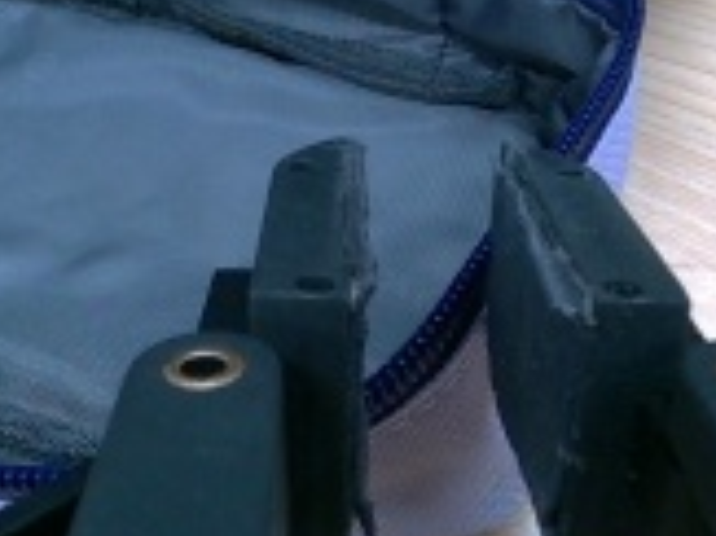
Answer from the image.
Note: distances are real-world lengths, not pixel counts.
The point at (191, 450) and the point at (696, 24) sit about 16.5 centimetres from each other.
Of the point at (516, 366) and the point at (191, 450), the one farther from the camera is the point at (516, 366).
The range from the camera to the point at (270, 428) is 6.7 centimetres.
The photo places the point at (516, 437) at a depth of 9.1 centimetres.
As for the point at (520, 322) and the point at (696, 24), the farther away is the point at (696, 24).
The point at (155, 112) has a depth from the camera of 17.9 centimetres.
